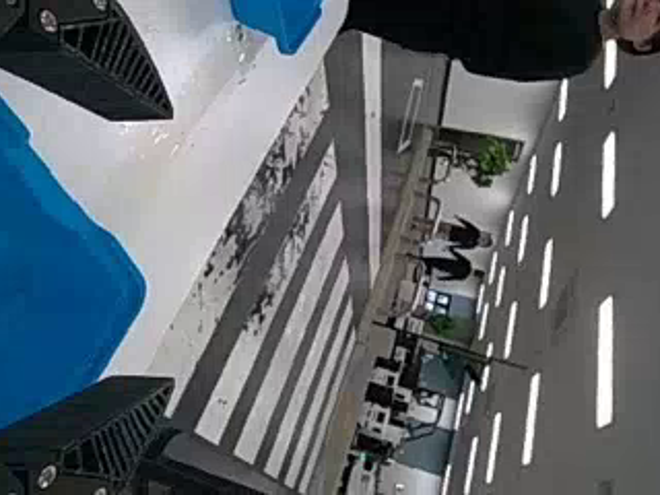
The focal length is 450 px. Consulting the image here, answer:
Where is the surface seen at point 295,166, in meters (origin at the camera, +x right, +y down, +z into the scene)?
(-0.220, -0.531, 2.913)

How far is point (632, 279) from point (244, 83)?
4721mm

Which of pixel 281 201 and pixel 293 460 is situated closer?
pixel 281 201

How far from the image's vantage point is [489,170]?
8.758 m

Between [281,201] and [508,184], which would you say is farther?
[508,184]

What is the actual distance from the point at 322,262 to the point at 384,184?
2.274 m

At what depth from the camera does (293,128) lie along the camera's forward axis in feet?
8.922

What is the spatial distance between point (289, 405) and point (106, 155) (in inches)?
157.77

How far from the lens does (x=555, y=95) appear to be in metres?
8.401

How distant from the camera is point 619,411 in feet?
12.382

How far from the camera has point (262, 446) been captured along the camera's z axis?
11.821ft

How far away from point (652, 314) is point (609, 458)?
129.4 centimetres

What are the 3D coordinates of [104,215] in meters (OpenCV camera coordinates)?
(-0.203, -0.029, 0.405)

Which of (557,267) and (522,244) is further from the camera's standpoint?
(522,244)

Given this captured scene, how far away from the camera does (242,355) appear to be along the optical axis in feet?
9.133

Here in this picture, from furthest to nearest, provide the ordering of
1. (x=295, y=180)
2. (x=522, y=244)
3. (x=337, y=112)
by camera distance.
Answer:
(x=522, y=244) → (x=337, y=112) → (x=295, y=180)

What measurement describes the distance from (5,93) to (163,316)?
29.9cm

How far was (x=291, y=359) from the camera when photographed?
3.811 metres

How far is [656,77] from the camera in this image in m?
4.720

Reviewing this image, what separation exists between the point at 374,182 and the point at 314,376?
2359mm

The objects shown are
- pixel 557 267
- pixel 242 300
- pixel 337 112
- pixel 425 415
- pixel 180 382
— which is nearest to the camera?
pixel 180 382

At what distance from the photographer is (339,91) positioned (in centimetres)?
338.6

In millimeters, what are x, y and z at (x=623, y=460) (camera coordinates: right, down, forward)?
(2349, 1708, 3519)
